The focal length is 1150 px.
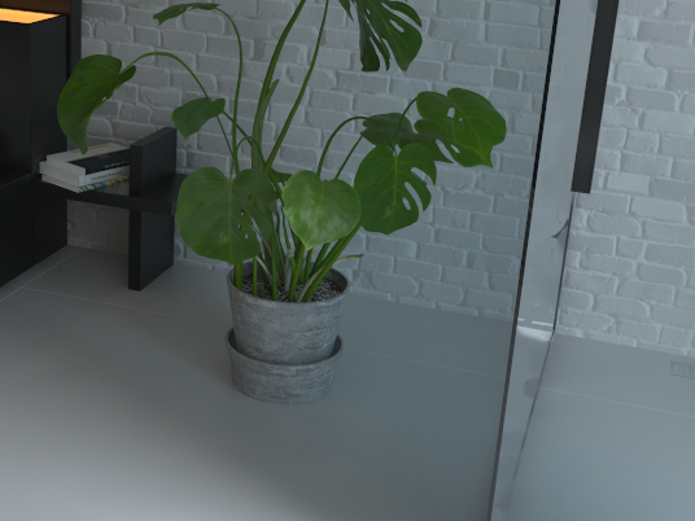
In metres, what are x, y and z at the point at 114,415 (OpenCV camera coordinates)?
(-0.55, 0.37, 2.70)

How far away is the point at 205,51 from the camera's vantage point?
340cm

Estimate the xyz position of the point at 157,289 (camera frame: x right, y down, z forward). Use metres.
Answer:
(-0.57, 0.09, 3.44)

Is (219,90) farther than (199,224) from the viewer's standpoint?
Yes

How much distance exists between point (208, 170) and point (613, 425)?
3.30ft

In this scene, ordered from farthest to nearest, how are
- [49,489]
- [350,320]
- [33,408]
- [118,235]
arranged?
[118,235]
[350,320]
[33,408]
[49,489]

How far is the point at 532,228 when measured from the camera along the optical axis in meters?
1.85

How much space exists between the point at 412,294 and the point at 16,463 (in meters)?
1.40

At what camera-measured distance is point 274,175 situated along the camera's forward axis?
10.2 feet

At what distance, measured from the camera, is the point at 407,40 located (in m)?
2.48

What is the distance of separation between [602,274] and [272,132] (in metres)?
1.75

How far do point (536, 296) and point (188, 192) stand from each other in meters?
0.87

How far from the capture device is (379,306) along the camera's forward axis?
3457 mm

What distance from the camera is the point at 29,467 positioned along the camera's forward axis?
2.46 meters

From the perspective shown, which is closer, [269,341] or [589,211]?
[589,211]

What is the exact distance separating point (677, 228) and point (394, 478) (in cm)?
100

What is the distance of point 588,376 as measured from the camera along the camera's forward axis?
6.27 feet

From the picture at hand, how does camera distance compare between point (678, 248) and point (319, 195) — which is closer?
point (678, 248)

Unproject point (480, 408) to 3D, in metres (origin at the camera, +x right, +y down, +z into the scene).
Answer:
(0.33, 0.37, 2.89)

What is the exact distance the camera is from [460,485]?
2.54 metres

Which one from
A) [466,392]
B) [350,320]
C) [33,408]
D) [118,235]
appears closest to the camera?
[33,408]

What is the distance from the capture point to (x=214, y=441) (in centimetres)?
263

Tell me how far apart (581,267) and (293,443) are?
3.36ft
